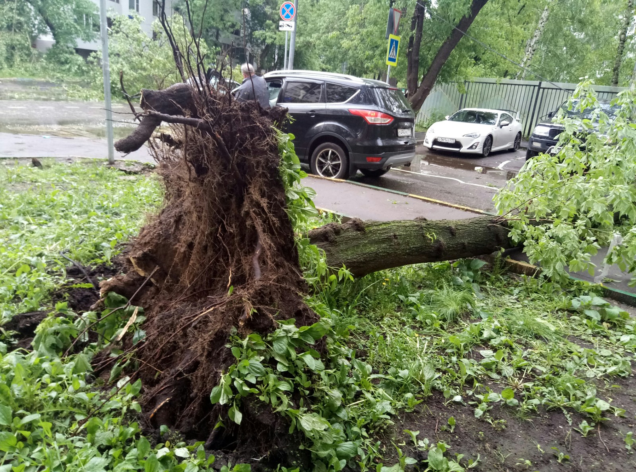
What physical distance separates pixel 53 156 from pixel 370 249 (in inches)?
292

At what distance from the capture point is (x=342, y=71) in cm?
2425

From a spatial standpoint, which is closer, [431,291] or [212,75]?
[212,75]

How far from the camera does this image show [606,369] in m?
3.34

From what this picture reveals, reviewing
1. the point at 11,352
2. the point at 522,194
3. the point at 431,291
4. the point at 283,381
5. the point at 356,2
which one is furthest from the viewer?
the point at 356,2

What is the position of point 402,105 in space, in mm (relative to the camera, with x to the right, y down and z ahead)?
(1777, -2739, 9359)

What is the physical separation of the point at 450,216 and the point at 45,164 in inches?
270

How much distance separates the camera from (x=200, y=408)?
2285 mm

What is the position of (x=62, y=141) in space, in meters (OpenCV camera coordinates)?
(-6.22, -2.31, 10.82)

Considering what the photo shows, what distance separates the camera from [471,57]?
56.8 ft

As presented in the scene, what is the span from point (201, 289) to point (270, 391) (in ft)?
3.25

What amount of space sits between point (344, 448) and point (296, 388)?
38 centimetres

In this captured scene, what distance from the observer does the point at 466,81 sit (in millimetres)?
22594

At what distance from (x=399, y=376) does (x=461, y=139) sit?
1270 centimetres

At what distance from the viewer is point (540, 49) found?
2600 centimetres

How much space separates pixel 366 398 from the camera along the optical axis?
275cm

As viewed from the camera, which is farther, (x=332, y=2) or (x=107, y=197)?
(x=332, y=2)

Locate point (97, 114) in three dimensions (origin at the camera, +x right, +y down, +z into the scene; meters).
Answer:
(-8.45, -4.66, 17.06)

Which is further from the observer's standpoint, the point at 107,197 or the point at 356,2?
the point at 356,2

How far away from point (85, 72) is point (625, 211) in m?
27.1

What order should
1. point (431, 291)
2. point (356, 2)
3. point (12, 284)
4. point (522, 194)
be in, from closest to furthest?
point (12, 284), point (431, 291), point (522, 194), point (356, 2)

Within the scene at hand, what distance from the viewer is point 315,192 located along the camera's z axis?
3062 millimetres

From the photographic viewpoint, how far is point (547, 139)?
12.9 meters
